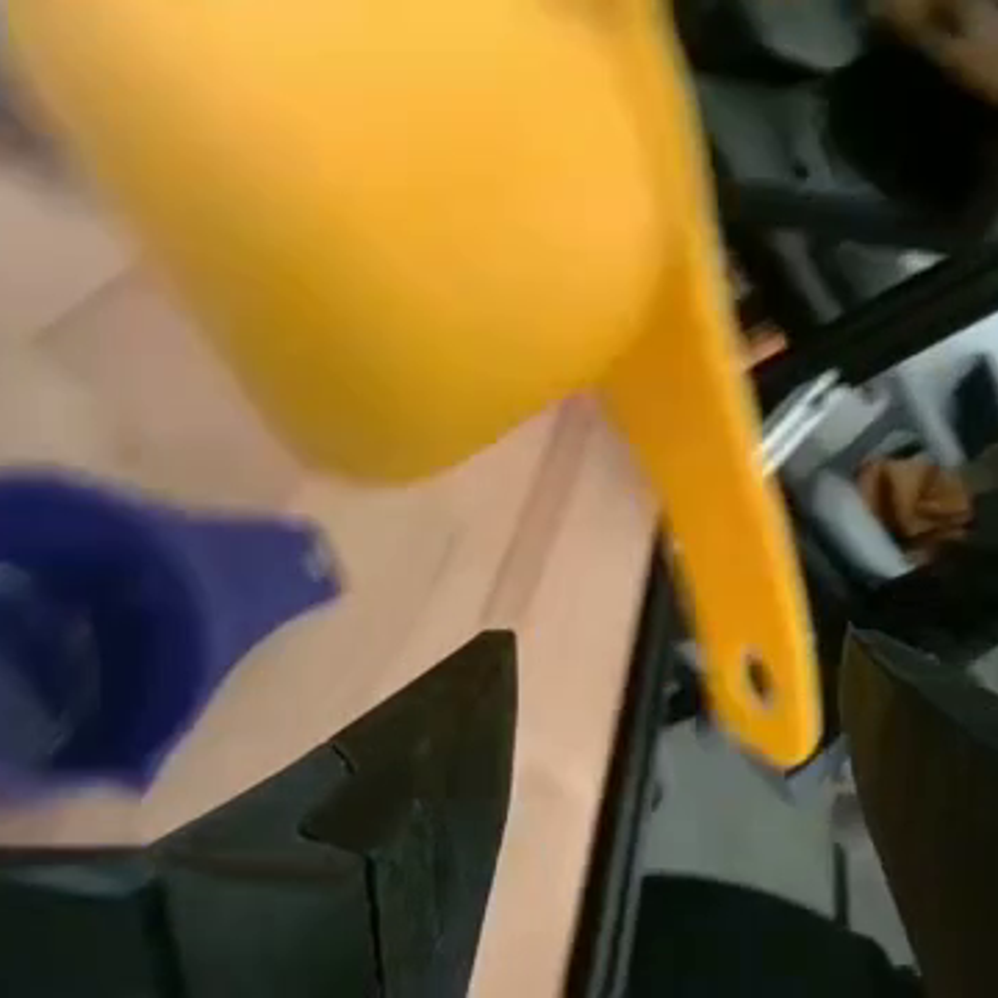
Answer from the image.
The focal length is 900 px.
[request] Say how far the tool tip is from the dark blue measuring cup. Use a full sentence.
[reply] Measured from the fingertips, the dark blue measuring cup is 21.3 centimeters away.
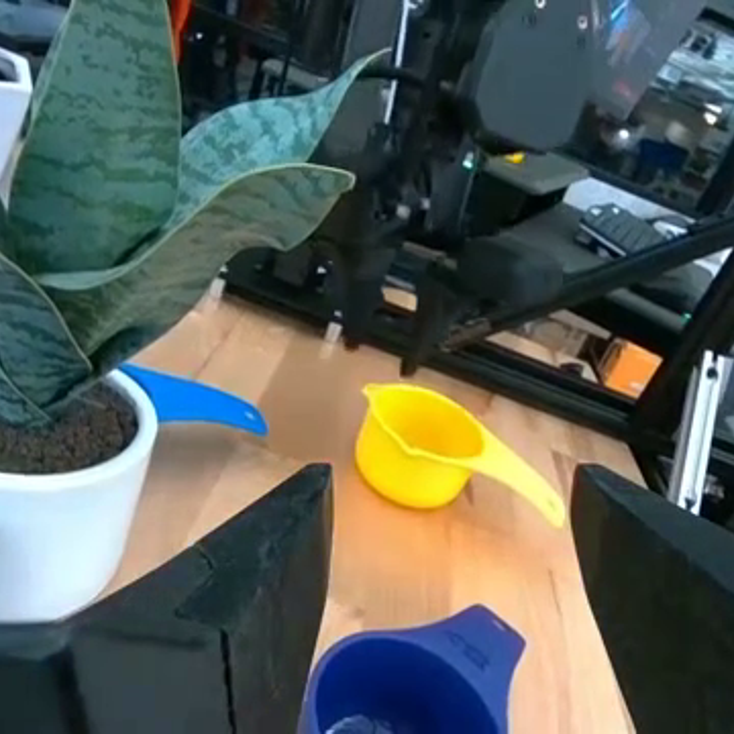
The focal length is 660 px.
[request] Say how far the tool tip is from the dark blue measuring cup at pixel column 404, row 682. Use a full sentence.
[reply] Measured from the fingertips, the dark blue measuring cup at pixel column 404, row 682 is 19.0 centimeters away.
